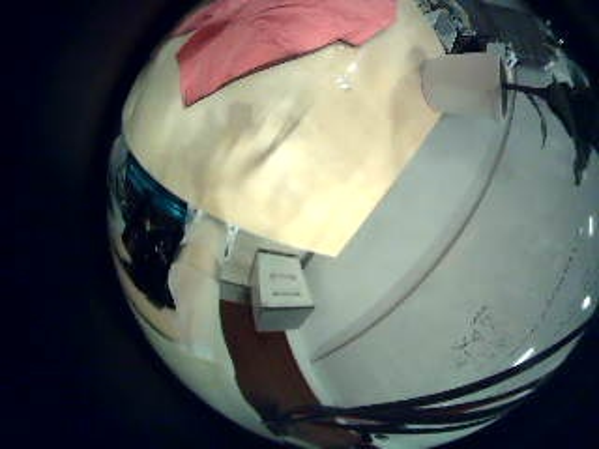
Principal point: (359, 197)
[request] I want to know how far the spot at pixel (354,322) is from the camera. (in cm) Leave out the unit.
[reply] 69.4
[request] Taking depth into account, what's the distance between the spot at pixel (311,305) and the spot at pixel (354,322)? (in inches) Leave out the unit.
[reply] 13.9
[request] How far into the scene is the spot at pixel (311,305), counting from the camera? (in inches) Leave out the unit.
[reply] 33.1
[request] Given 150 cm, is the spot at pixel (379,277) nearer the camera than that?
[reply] yep
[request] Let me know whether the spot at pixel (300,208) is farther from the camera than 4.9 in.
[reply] yep
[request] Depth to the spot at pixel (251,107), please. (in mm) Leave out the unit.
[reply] 164
